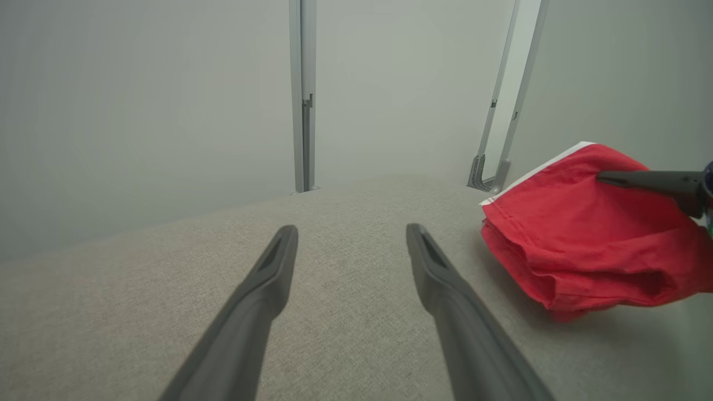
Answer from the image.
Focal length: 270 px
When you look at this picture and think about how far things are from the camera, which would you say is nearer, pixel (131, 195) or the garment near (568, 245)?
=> the garment near (568, 245)
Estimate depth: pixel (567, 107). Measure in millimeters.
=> 1035 mm
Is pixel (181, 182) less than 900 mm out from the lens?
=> yep
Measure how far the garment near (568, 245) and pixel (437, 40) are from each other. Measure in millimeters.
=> 914 mm
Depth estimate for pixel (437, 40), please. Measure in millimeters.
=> 909 mm
